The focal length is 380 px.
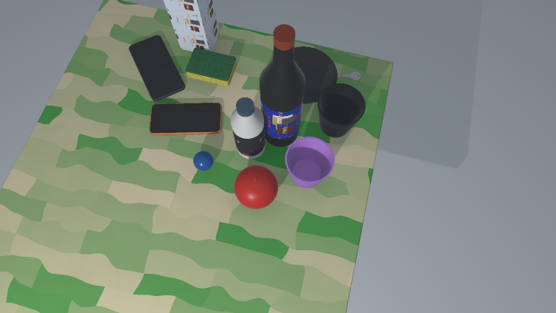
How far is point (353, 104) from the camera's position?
29.89 inches

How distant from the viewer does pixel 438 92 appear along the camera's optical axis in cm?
187.9

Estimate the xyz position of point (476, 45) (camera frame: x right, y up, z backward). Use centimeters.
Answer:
(104.6, 58.4, -198.7)

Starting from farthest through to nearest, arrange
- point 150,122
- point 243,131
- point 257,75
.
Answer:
point 257,75 > point 150,122 > point 243,131

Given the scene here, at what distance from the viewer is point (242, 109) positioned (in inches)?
24.32

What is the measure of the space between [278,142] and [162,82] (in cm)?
29.1

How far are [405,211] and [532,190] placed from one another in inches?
23.58

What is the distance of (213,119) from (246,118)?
0.578 feet

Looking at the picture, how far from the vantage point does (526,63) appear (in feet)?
6.396

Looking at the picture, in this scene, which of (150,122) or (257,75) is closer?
(150,122)

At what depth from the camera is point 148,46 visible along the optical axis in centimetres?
85.5

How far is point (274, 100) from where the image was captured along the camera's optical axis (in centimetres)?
60.4

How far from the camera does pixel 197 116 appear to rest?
0.791 meters

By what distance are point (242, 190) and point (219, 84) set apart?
0.905 feet

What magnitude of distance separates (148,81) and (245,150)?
0.281 metres

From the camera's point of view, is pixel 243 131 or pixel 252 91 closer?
pixel 243 131

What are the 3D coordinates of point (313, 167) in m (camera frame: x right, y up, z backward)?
(0.072, -0.022, -0.757)

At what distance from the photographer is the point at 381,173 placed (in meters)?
1.720

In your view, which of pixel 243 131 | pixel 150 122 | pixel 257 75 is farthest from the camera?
pixel 257 75

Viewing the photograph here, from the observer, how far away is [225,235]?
708mm

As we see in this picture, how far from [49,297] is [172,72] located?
496 millimetres

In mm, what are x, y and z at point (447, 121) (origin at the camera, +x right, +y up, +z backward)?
(824, 170, -1821)
